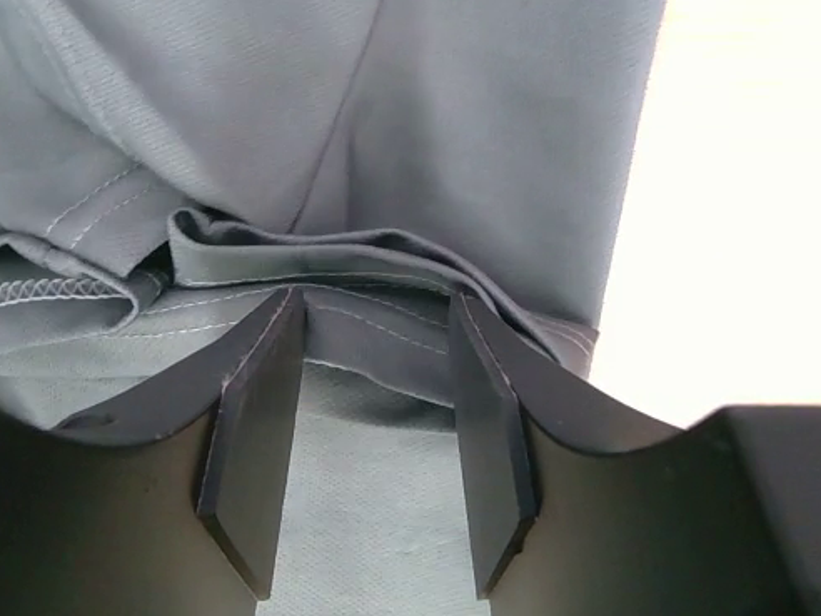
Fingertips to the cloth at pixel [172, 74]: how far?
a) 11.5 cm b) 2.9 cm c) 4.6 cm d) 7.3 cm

d)

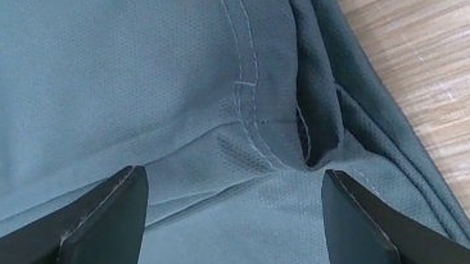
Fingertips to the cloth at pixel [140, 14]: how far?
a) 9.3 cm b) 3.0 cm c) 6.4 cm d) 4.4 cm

c)

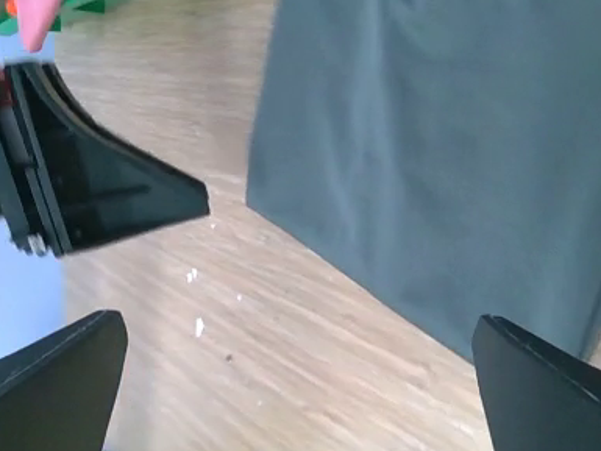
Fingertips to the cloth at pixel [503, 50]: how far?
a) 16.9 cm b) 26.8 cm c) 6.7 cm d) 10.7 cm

a)

